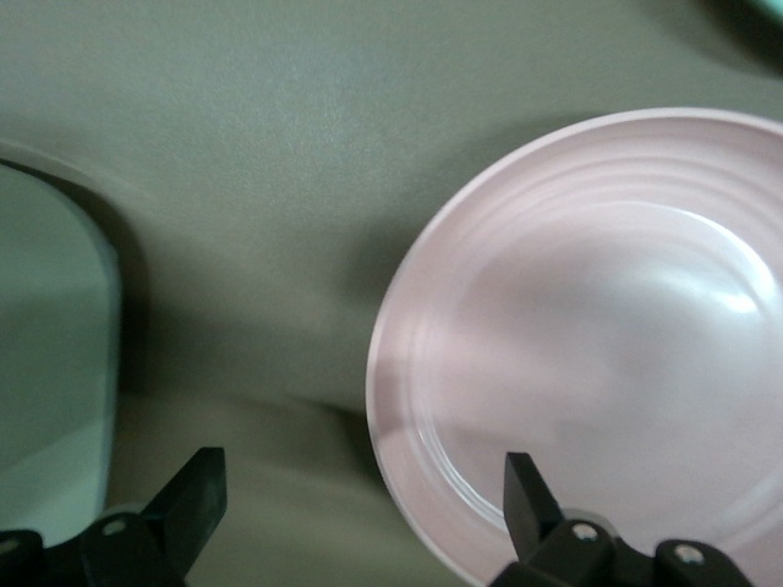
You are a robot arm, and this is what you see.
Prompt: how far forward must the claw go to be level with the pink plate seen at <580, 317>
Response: 1.0 in

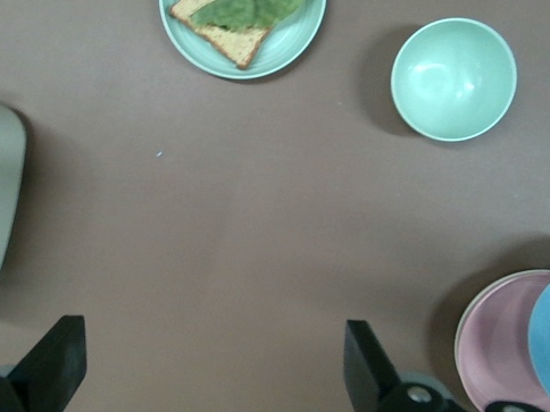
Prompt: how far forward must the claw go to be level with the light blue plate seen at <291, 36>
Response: 15.3 in

